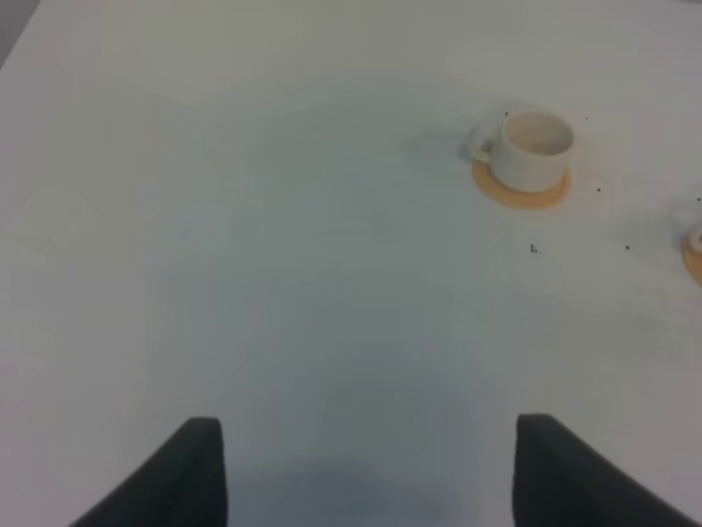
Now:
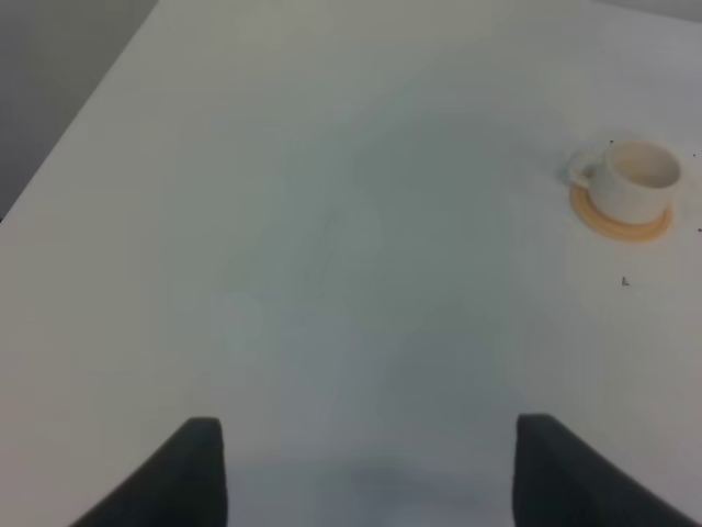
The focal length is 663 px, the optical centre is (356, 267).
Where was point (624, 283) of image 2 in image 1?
[534, 251]
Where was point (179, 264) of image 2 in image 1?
[81, 292]
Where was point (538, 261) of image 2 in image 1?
[449, 241]
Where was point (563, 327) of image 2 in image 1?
[481, 302]
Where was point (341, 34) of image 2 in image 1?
[226, 33]
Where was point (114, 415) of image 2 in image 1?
[30, 462]
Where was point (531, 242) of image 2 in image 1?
[441, 222]
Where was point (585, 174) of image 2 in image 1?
[484, 148]
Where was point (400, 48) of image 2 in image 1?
[289, 41]
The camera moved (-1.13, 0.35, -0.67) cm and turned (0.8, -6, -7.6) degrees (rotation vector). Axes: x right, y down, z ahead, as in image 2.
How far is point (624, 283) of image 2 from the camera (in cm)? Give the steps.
In image 1: (534, 251)
Lens distortion: small
With the camera's turn undone = (534, 251) rotated by (-0.8, 6, 7.6) degrees = (611, 289)
Parallax in x = 611 − 624 = -13 px
Pixels from centre = 611 − 356 = 255 px
Depth = (focal length × move right − pixels from centre × move ahead) / parallax = (663 × (-1.13) − 255 × (-0.67)) / (-13) = (-749.19 − (-170.85)) / (-13) = -578.34 / (-13) = 44.5 cm
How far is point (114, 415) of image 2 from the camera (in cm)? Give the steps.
In image 1: (30, 462)
Lens distortion: small
With the camera's turn undone = (30, 462) rotated by (-0.8, 6, 7.6) degrees = (89, 424)
Parallax in x = 89 − 114 = -25 px
Pixels from centre = 89 − 356 = -267 px
Depth = (focal length × move right − pixels from centre × move ahead) / parallax = (663 × (-1.13) − (-267) × (-0.67)) / (-25) = (-749.19 − 178.89) / (-25) = -928.08 / (-25) = 37.1 cm
